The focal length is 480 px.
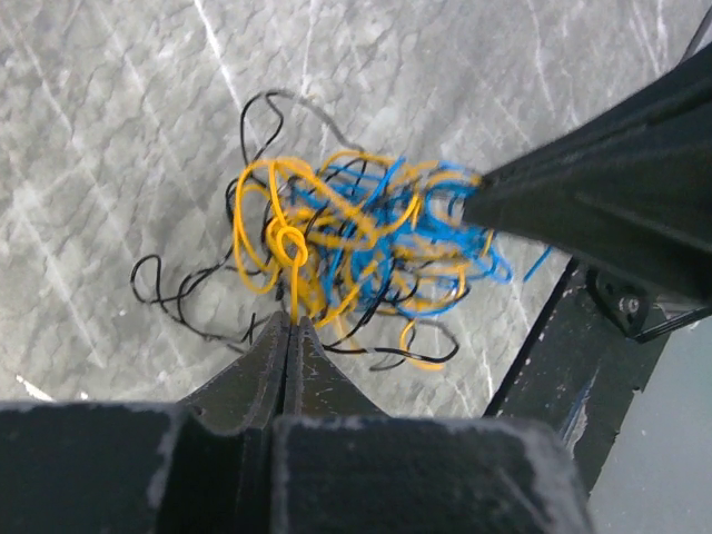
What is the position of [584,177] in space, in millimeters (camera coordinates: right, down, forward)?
(68, -27, 149)

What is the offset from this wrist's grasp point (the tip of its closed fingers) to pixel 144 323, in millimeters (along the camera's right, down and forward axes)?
(-71, 6, 50)

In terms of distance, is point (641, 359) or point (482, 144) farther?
point (641, 359)

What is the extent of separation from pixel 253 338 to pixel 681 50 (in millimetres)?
456

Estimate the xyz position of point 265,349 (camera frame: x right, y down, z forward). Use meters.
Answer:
(-0.021, 0.019, 0.109)

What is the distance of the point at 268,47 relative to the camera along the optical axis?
230mm

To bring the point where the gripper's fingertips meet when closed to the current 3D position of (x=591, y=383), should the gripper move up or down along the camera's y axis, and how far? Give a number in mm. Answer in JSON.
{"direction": "down", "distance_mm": 65}

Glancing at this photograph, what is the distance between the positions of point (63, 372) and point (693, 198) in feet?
0.735

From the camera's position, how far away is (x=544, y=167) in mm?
156

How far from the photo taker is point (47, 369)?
17.7cm

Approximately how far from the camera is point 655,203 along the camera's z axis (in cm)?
14.9

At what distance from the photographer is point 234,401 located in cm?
8.0

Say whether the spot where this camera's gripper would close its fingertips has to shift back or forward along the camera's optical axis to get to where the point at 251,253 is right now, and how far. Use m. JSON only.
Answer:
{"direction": "forward", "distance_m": 0.071}

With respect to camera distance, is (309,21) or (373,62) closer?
(309,21)

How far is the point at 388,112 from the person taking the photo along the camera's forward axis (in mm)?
269

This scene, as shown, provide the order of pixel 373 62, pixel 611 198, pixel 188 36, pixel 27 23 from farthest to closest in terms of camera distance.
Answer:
pixel 373 62
pixel 188 36
pixel 27 23
pixel 611 198

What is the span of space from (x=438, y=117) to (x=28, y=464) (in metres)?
0.287

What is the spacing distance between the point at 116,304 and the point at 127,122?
7.7cm

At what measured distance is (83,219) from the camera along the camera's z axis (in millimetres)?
185

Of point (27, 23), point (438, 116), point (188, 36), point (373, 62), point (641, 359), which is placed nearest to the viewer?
point (27, 23)

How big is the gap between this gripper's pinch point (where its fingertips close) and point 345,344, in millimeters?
106

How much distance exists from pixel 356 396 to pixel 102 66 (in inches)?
7.16

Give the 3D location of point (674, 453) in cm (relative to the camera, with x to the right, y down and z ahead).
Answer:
(26.5, 15.6, 42.1)

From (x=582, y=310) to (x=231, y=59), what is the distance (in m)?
0.290

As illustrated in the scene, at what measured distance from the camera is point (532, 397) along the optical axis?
1.080 ft

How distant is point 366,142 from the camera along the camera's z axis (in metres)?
0.261

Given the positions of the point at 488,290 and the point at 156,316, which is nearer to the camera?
the point at 156,316
